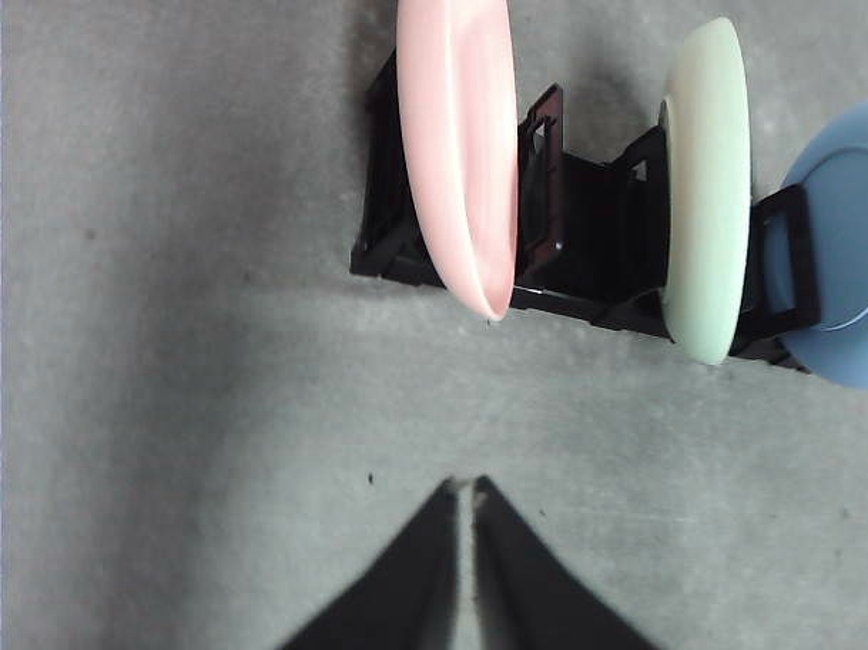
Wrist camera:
In the gripper frame, the vertical correction needed to align with the pink plate near [459, 143] is 0.06 m up.
In camera coordinates, the pink plate near [459, 143] has a depth of 0.25 m.
